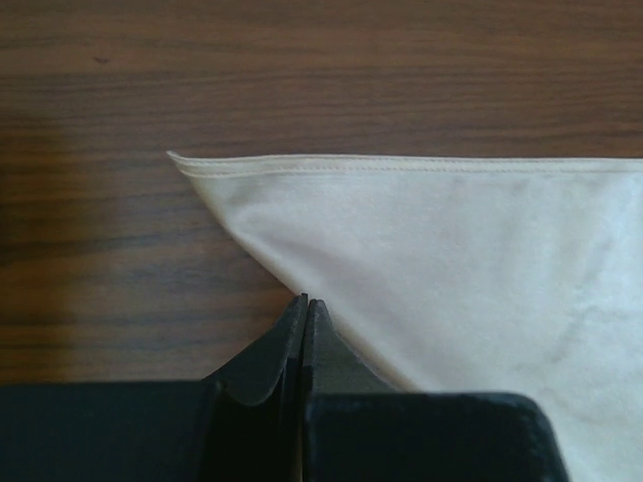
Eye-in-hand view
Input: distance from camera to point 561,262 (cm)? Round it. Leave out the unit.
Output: 20
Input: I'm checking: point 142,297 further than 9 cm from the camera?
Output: Yep
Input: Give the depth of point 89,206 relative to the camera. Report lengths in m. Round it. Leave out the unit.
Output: 0.18
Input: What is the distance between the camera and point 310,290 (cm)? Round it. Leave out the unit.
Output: 18
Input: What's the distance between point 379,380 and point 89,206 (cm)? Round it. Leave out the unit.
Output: 16
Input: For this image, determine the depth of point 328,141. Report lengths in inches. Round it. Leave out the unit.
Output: 7
